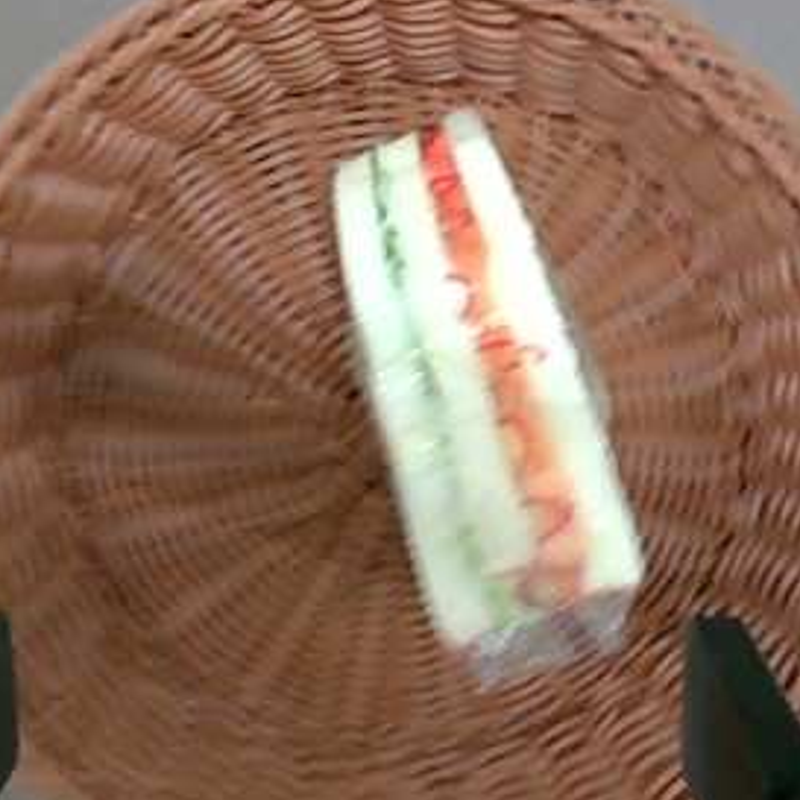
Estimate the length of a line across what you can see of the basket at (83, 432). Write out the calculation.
Actual size ≈ 29.0 cm
Opposite edges: (34, 784), (766, 82)
Size in pixels = sqrt((766 - 34)^2 + (784 - 82)^2) = 1014 px
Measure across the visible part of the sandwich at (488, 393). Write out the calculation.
Actual size ≈ 5.1 cm
Opposite edges: (379, 427), (581, 366)
Size in pixels = sqrt((581 - 379)^2 + (427 - 366)^2) = 211 px
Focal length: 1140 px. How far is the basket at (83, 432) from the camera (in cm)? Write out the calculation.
Distance = focal length * actual size / size in pixels = 1140 * 29.0 / 1014 = 32.6 cm
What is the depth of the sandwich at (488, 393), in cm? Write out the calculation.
Distance = focal length * actual size / size in pixels = 1140 * 5.1 / 211 = 27.6 cm
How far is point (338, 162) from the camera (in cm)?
35.3
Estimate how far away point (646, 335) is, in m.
0.355
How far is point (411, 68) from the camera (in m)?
0.347
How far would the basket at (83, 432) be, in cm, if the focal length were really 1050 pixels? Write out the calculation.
Distance = focal length * actual size / size in pixels = 1050 * 29.0 / 1014 = 30.0 cm
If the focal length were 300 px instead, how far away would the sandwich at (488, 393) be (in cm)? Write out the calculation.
Distance = focal length * actual size / size in pixels = 300 * 5.1 / 211 = 7.3 cm
